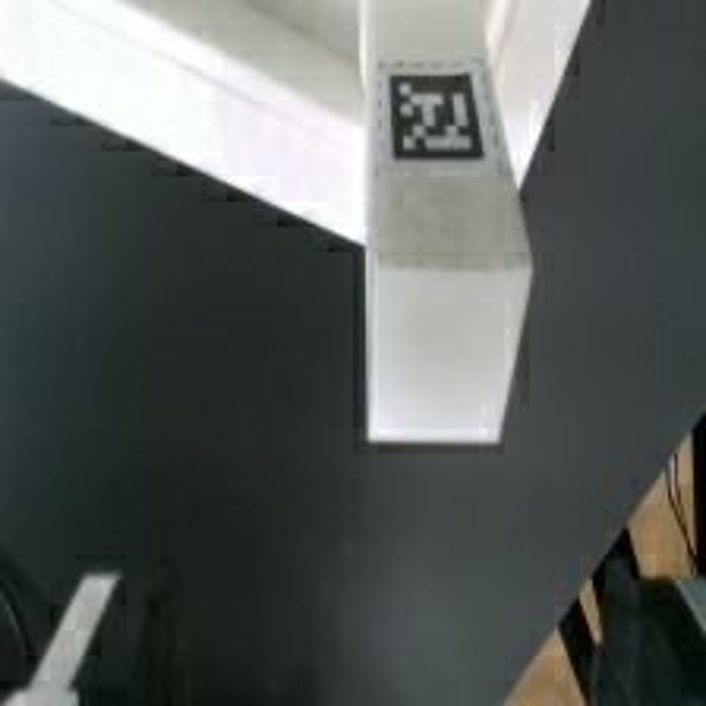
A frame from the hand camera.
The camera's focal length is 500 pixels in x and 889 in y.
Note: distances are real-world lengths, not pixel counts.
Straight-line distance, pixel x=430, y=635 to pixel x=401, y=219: 27.8 centimetres.
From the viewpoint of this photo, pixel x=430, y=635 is 34.7 centimetres away.
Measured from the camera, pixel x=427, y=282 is 9.8 centimetres away.
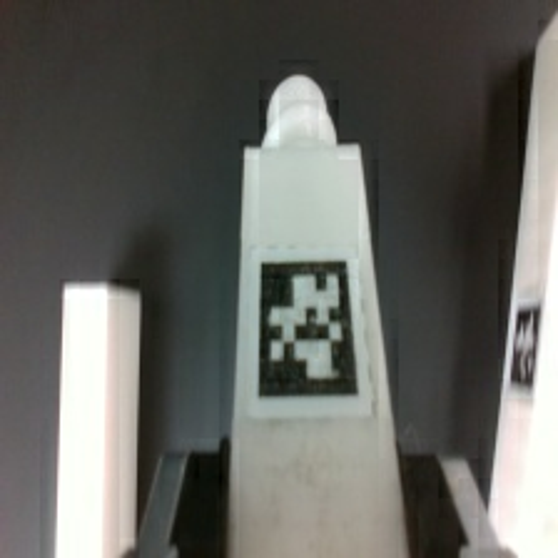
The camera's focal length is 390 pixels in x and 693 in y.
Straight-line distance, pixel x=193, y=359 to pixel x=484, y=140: 15.0 centimetres.
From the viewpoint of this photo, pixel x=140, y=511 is 19.4 centimetres away.
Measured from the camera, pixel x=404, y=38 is 18.9 centimetres away.
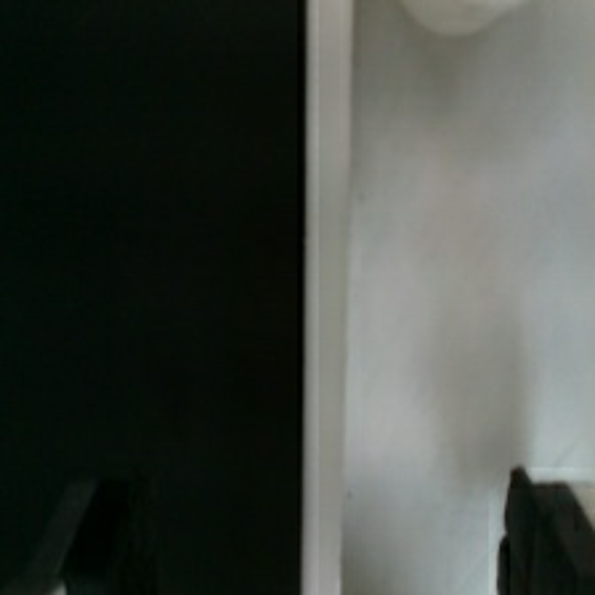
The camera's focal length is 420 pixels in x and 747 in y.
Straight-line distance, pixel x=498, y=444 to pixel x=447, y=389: 1.3 centimetres.
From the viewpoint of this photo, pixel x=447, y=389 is 9.4 centimetres away.
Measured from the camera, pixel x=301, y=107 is 9.2 centimetres away.
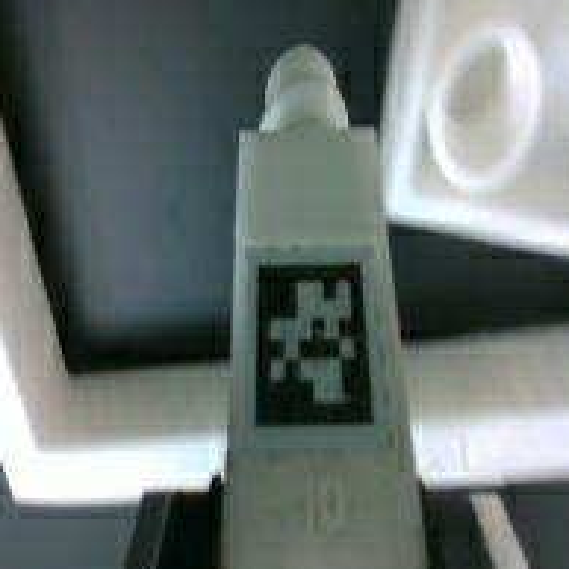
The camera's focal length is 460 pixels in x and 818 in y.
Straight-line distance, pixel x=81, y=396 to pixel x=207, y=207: 8.8 centimetres.
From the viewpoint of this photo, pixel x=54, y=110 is 19.1 centimetres away.
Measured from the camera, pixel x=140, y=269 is 21.3 centimetres away.
